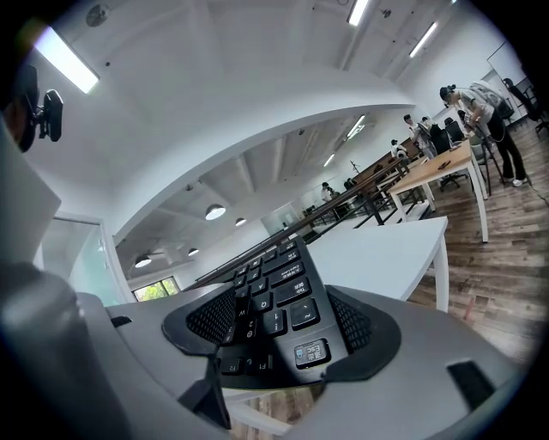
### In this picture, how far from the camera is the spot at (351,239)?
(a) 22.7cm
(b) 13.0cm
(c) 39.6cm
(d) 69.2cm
d

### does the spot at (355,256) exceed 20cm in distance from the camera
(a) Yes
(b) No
a

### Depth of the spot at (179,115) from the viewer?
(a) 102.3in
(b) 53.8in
b

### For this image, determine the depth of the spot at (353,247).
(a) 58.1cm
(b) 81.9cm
a

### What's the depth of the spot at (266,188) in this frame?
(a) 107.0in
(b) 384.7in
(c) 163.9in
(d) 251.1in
d

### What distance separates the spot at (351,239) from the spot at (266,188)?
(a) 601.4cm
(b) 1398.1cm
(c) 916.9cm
a

